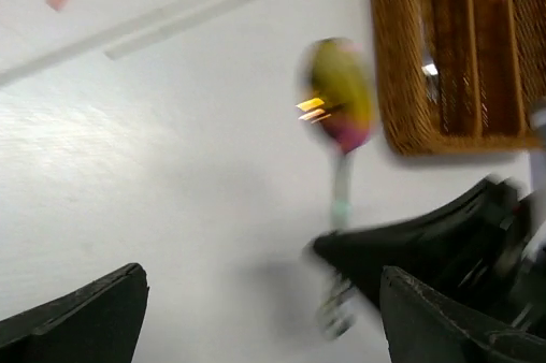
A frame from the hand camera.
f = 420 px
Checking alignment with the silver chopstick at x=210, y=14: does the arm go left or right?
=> left
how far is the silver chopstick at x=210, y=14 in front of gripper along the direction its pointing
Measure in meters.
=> 0.299 metres
